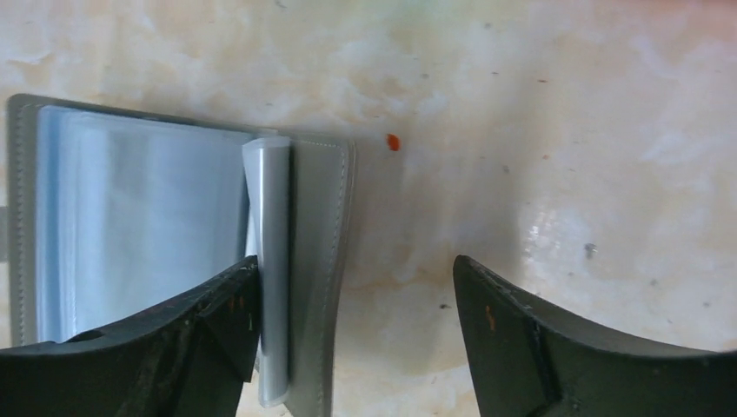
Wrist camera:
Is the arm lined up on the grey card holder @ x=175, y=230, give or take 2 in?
No

